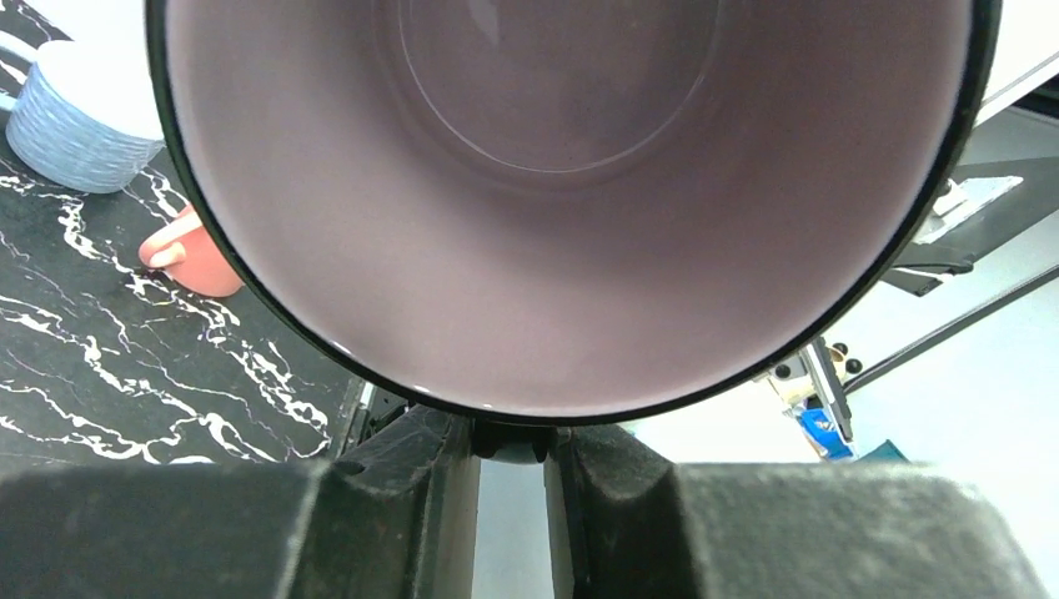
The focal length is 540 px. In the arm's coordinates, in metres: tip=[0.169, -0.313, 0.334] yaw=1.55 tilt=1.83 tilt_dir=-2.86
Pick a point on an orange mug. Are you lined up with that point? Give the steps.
Orange mug: at (177, 250)
Spot straight below the gripper: below the picture
Gap right in the picture ~ -0.132 m
Gap up in the picture ~ 0.310 m
Picture right, in the arm's axes = (cos(yaw), sin(yaw)) = (cos(1.55), sin(1.55)) = (0.021, 1.000)
Picture up, in the arm's axes = (-sin(yaw), cos(yaw)) = (-1.000, 0.021)
Move = gap right * picture right + gap up * picture up = -0.132 * (0.021, 1.000) + 0.310 * (-1.000, 0.021) = (-0.313, -0.125) m
Target = tip + move = (0.169, -0.313) + (-0.313, -0.125) = (-0.144, -0.438) m
Length of the move = sqrt((-0.313)**2 + (-0.125)**2) = 0.337 m
Lined up (within 0.02 m)? 0.337 >= 0.02, so no
